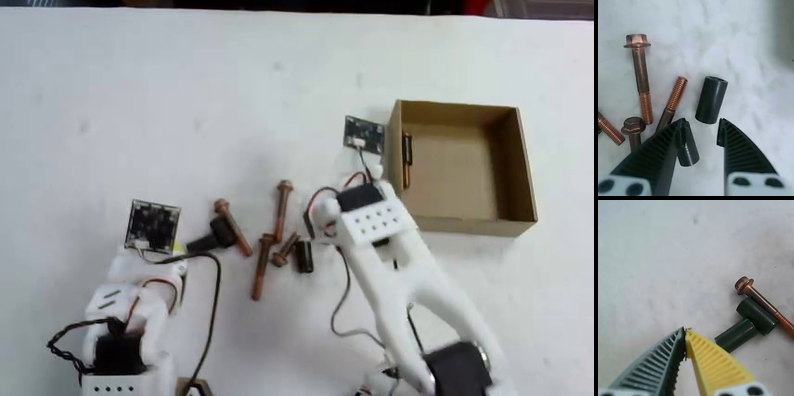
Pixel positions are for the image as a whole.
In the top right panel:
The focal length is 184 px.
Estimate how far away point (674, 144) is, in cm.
11.9
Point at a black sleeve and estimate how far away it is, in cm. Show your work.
Position in the image: (711, 99)
Edges: (700, 97), (722, 103)
Apparent size = sqrt((722 - 700)^2 + (103 - 97)^2) = 23 px
Actual size: about 1.8 cm
Distance from the camera = focal length * actual size / apparent size = 184 * 1.8 / 23 = 14.4 cm
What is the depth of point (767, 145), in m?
0.16
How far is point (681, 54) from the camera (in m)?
0.15
